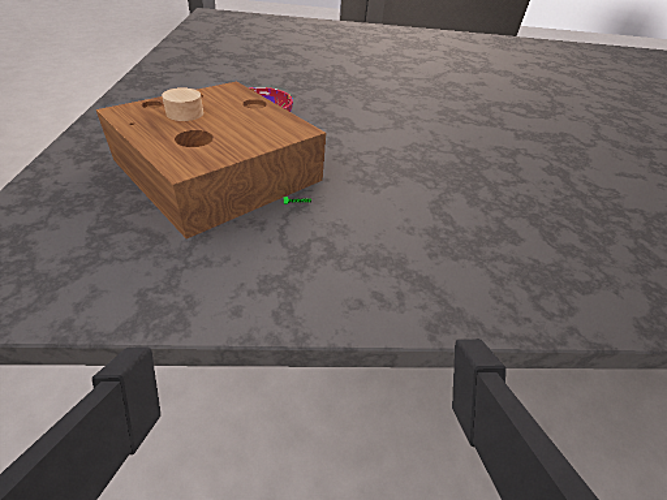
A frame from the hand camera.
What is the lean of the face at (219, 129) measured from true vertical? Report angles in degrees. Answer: Around 89 deg
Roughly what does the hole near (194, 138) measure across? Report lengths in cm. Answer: Around 4 cm
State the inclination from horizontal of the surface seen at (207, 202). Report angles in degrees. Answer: Around 90 deg
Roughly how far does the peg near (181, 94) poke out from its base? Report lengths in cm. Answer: Around 2 cm
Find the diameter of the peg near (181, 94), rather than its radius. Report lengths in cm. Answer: Around 4 cm
